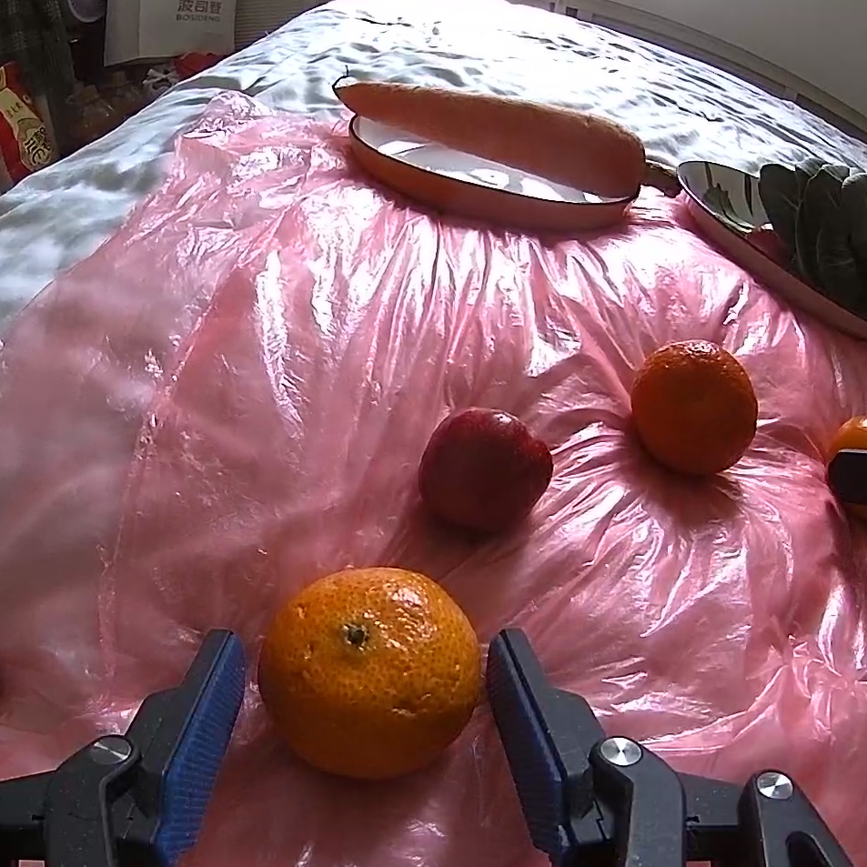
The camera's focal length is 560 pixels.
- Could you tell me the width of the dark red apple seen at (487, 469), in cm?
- 3.2 cm
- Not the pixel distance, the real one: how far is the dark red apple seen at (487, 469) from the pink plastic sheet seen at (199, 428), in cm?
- 7.5 cm
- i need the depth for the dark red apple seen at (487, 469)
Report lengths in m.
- 0.134 m
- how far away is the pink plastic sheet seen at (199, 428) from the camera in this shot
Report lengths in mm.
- 143 mm
